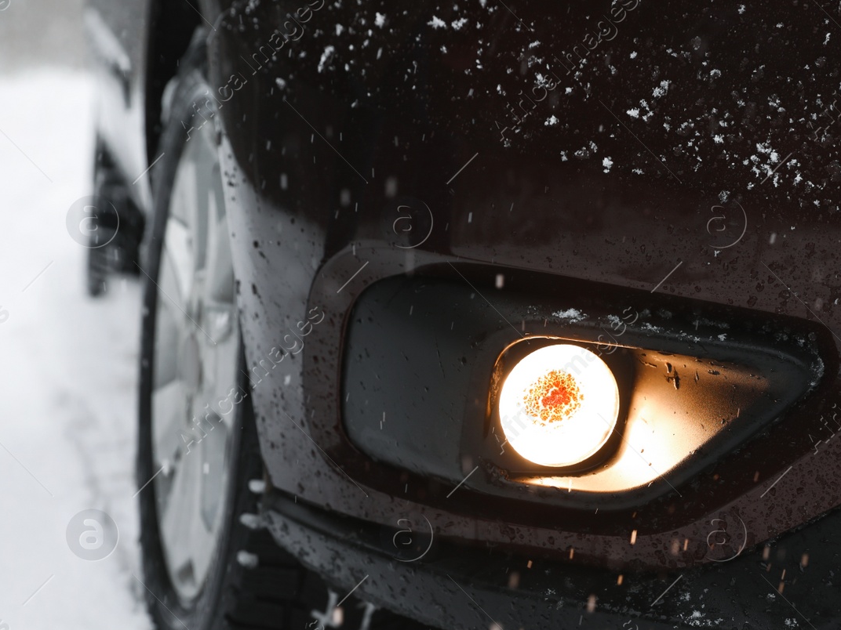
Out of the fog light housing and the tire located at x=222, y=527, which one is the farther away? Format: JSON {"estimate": "tire"}
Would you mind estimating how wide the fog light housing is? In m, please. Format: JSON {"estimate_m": 0.09}
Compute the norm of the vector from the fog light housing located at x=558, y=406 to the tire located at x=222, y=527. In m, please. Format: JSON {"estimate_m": 0.38}
